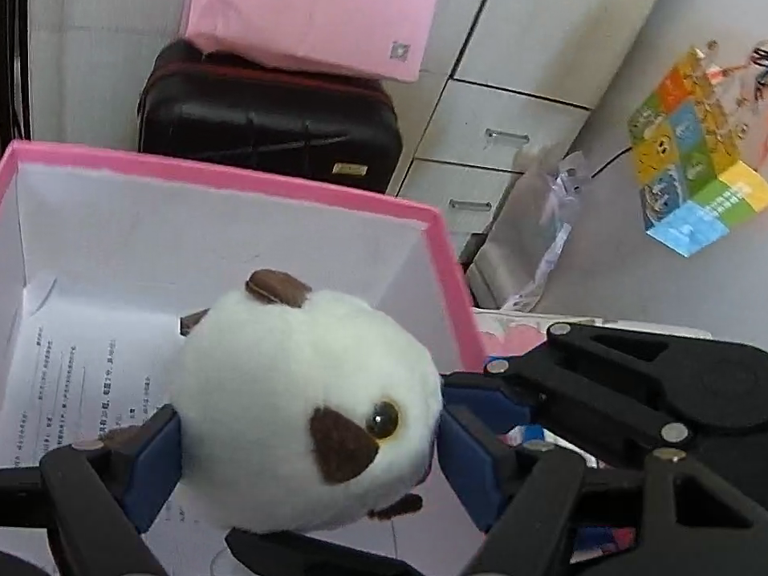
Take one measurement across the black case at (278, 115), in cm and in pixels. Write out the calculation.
Actual size: about 35.1 cm
Endpoints: (142, 92), (399, 136)
Size in the image = sqrt((399 - 142)^2 + (136 - 92)^2) = 261 px
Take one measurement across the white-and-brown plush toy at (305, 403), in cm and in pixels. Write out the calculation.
Actual size: about 5.4 cm
Endpoints: (284, 529), (325, 290)
Size in the image = sqrt((325 - 284)^2 + (529 - 290)^2) = 242 px
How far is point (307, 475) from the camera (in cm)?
11.6
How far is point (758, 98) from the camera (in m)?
0.651
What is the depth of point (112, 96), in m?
0.909
